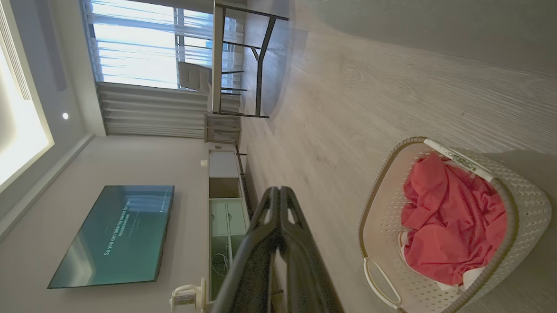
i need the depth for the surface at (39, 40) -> 264.0 cm
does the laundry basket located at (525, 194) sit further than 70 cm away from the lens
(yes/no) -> no
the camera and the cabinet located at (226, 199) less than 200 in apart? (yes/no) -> yes
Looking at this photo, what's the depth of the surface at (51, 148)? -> 297.4 cm
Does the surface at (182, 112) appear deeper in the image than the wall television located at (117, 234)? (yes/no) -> yes
